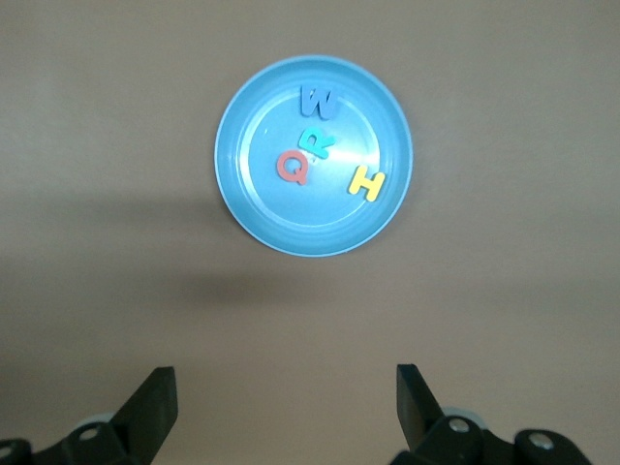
From the camera, how far is the surface at (x=151, y=299)? Answer in centimetres. Number only.

41.1

The surface at (x=29, y=391) to the surface at (x=151, y=299), how far? Answer in centimetres. Number only.

18.0

What is the distance between the surface at (x=68, y=148) and the surface at (x=83, y=346), measured point to point? Answer in centimetres. Number only.

21.7

